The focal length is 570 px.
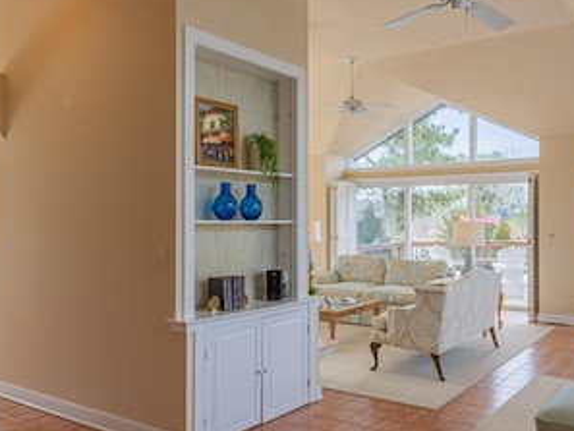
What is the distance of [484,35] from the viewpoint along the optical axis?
680cm

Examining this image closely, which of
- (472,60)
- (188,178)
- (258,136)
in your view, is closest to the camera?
(188,178)

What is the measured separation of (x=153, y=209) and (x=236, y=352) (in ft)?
3.72

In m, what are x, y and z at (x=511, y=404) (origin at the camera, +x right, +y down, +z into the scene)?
(1.82, 1.53, 4.45)

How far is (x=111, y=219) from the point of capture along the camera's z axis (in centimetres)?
424

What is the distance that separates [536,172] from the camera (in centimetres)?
845

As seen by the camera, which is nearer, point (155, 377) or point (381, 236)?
point (155, 377)

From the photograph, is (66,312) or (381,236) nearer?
(66,312)

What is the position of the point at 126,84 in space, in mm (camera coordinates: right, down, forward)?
(-1087, -912, 4138)

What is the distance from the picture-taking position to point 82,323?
4.46 meters

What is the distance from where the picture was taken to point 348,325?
8.28m

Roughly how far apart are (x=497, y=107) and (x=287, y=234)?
4683mm

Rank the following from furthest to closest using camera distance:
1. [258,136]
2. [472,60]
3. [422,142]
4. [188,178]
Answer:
[422,142] → [472,60] → [258,136] → [188,178]

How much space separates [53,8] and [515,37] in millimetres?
5001

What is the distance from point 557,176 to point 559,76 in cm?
168

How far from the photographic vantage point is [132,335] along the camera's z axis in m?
4.09

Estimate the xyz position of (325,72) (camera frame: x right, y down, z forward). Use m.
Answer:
(0.64, -2.24, 8.96)

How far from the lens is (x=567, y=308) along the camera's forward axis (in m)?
7.86

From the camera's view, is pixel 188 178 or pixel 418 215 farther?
pixel 418 215

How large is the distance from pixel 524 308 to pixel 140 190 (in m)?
7.27

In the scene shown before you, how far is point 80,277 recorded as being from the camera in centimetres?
447

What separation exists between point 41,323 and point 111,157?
1551mm

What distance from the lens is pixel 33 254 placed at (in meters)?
4.89
